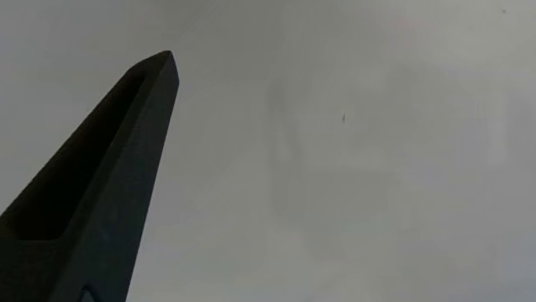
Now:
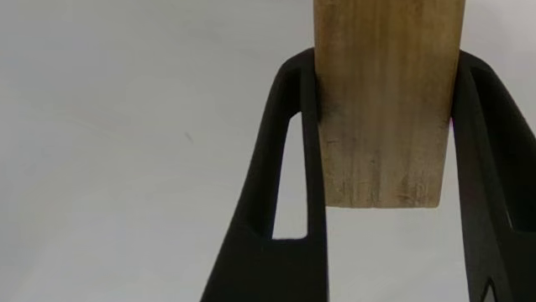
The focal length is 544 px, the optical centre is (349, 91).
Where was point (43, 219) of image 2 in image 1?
[171, 200]
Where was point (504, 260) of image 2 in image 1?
on the gripper
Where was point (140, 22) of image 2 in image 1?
out of view
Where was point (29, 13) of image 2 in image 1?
out of view
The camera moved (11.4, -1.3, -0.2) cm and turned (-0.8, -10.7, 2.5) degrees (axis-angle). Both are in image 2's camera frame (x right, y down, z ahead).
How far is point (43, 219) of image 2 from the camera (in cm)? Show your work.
Same point in image 1: (171, 200)
Lens distortion: small
Without the rotation = (171, 200) rotated by (0.8, 10.7, -2.5) degrees = (283, 193)
Disparity in x = 283 − 43 = 240 px
Pixels from centre = 283 − 349 = -66 px
Depth = (focal length × move right − pixels from centre × move ahead) ÷ disparity = (544 × 11.4 − (-66) × (-0.2)) ÷ 240 = (6201.6 − 13.2) ÷ 240 = 6188.4 ÷ 240 = 25.8 cm
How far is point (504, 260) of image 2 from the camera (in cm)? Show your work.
Same point in image 1: it moves with the camera, so can't triangulate
Depth by eye ≈ 7.3 cm
